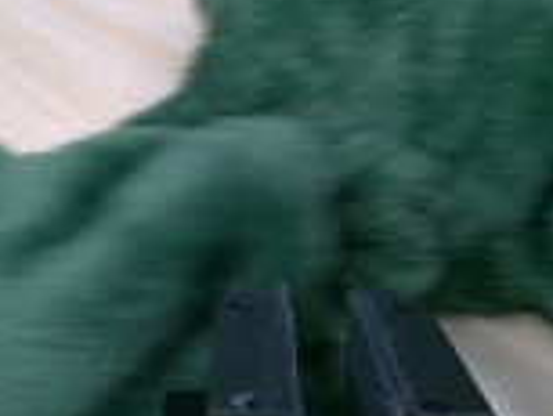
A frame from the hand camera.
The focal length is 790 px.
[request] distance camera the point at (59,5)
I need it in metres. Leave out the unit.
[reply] 0.266
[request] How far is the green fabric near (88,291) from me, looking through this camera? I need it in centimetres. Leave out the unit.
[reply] 10.1
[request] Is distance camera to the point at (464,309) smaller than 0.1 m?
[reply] No.
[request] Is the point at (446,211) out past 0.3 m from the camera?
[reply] No.
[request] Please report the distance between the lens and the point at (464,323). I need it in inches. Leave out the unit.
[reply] 7.0
